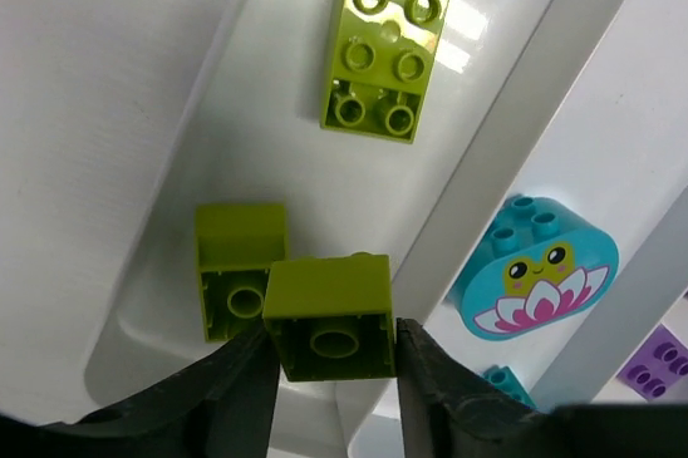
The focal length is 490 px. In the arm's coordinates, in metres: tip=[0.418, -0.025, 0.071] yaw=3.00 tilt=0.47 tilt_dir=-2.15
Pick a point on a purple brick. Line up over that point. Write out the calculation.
Purple brick: at (661, 362)
Where the gripper would land: (336, 328)
Gap right in the picture ~ 0.162 m
Gap up in the picture ~ -0.063 m
Picture right, in the arm's axes = (cos(yaw), sin(yaw)) = (cos(3.00), sin(3.00)) = (-0.990, 0.141)
Picture up, in the arm's axes = (-sin(yaw), cos(yaw)) = (-0.141, -0.990)
Move = gap right * picture right + gap up * picture up = 0.162 * (-0.990, 0.141) + (-0.063) * (-0.141, -0.990) = (-0.151, 0.085) m
New position = tip + move = (0.418, -0.025) + (-0.151, 0.085) = (0.267, 0.060) m
Distance to move = sqrt((-0.151)**2 + 0.085**2) = 0.173 m
Lined up to begin with (within 0.02 m)? 0.173 >= 0.02, so no
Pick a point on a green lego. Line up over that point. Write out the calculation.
Green lego: at (387, 11)
Where the gripper would land: (336, 328)
Gap right in the picture ~ 0.022 m
Gap up in the picture ~ 0.086 m
Picture right, in the arm's axes = (cos(yaw), sin(yaw)) = (cos(3.00), sin(3.00)) = (-0.990, 0.141)
Picture up, in the arm's axes = (-sin(yaw), cos(yaw)) = (-0.141, -0.990)
Move = gap right * picture right + gap up * picture up = 0.022 * (-0.990, 0.141) + 0.086 * (-0.141, -0.990) = (-0.034, -0.082) m
New position = tip + move = (0.418, -0.025) + (-0.034, -0.082) = (0.384, -0.107) m
Distance to move = sqrt((-0.034)**2 + (-0.082)**2) = 0.089 m
Lined up to begin with (within 0.02 m)? 0.089 >= 0.02, so no
